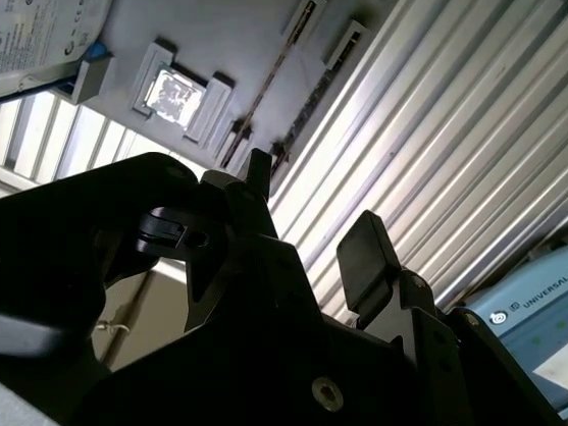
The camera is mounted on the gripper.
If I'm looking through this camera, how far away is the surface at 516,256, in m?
0.39

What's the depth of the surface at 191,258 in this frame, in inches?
4

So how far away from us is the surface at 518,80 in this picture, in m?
0.31

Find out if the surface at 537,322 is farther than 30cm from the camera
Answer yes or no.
yes

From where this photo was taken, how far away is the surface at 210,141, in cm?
33

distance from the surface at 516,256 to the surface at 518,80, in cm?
17

